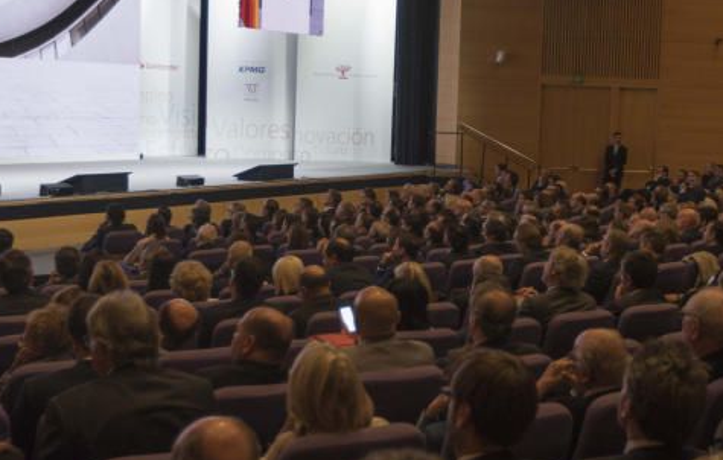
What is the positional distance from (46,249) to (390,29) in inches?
370

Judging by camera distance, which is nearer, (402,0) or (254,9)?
(254,9)

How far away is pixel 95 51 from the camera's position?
17.1m

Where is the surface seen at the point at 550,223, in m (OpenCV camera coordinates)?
(1.59, -0.06, 9.76)

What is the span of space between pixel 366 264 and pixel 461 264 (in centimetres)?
72

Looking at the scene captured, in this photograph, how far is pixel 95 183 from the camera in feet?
44.2

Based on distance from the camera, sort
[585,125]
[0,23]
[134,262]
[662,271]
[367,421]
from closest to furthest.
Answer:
1. [367,421]
2. [662,271]
3. [134,262]
4. [0,23]
5. [585,125]

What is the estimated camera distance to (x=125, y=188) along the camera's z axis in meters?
13.9

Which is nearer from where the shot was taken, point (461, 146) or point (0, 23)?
point (0, 23)

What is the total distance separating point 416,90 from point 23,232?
9185 mm

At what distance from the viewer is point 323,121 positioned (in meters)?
20.8

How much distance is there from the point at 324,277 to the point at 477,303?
4.53ft

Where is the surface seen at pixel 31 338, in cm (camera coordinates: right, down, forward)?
(-127, 42, 462)

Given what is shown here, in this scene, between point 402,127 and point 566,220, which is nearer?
point 566,220

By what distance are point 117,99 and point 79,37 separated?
1.33 metres

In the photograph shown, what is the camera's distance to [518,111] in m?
20.2

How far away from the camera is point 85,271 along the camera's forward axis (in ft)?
24.6

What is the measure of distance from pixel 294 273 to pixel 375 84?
14828mm

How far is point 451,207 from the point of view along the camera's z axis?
34.4 ft

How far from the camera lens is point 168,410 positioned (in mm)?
3494

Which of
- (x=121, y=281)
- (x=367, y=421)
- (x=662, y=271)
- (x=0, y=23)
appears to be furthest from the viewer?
(x=0, y=23)

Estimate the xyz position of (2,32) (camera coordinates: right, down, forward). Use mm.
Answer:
(-4702, -2591, 15754)

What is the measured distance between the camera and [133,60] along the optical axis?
17751 mm
